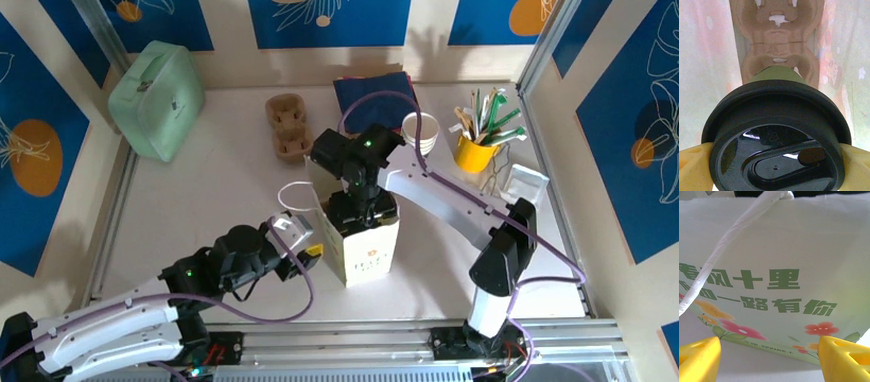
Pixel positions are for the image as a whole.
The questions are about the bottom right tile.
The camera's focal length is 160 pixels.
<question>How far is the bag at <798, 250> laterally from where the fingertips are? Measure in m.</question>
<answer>Around 0.013 metres to the right.</answer>
